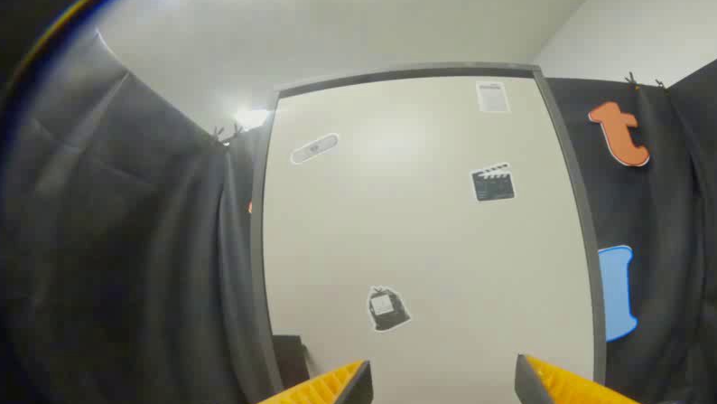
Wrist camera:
Which would the camera see as farther away: the little stickers at pixel 388,307 or point 265,286? Answer: point 265,286
Looking at this photo, would you say point 316,193 is nearer to the camera than point 461,307? Answer: no
If you measured straight from point 362,79 to the little stickers at pixel 388,307 with a ruler, what would you get? Answer: 12.2 in
How far off is point 362,79 from whoever took this picture? Answer: 14.0 in
Checking: how far is point 282,298 from my camera right now? Answer: 11.2 in
Which lies at a shorter distance from the camera: point 392,58 or point 585,70? Answer: point 585,70
